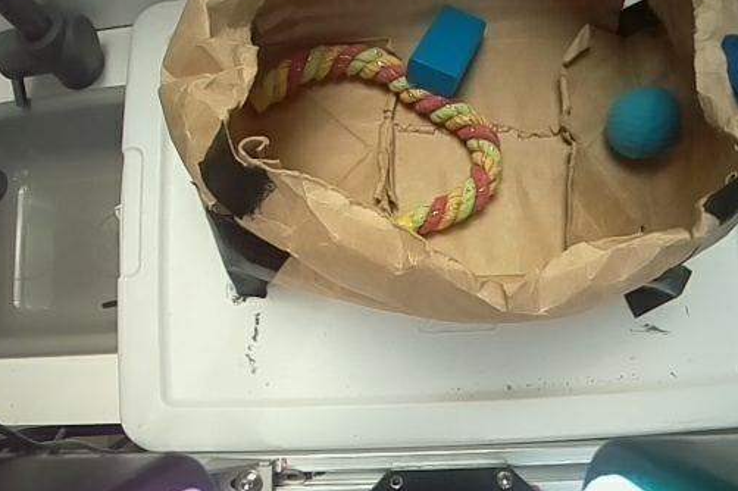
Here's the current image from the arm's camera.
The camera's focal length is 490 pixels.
Camera-wise, the brown paper bag or the blue block, which is closer?
(A) the blue block
(B) the brown paper bag
B
Does the width of the blue ball exceed 2 centimeters?
(A) Yes
(B) No
A
Before I pick it up, is the blue block wider than 1.7 centimeters?
(A) No
(B) Yes
B
